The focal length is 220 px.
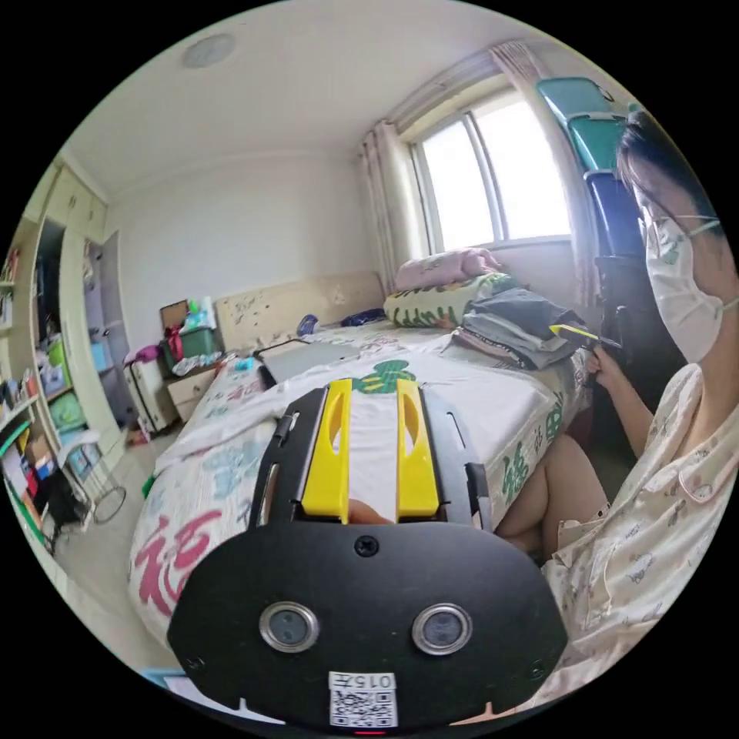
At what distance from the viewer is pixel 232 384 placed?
1.591m

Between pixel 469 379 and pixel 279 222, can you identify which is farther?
pixel 279 222

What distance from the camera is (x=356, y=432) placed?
0.671 m

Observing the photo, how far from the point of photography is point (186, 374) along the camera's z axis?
235.8 cm

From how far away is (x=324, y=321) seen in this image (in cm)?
391.2

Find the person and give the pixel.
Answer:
[677,477]

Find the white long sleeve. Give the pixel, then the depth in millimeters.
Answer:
[477, 396], 721 millimeters

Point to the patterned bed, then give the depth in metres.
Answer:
(192, 493), 0.449 metres

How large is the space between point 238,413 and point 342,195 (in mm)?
4583

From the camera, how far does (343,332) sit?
312.9 centimetres

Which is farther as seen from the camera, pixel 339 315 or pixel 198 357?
pixel 339 315

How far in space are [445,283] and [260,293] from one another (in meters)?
3.040

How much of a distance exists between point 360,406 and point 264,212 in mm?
4152

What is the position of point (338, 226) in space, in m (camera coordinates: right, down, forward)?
(-0.670, -2.971, 3.617)

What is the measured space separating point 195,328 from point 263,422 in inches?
113.29

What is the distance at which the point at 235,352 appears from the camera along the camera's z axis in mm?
2872

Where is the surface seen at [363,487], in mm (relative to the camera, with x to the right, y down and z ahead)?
(-20, 250, 461)

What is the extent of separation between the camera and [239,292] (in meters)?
3.158

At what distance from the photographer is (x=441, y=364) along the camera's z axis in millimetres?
1085
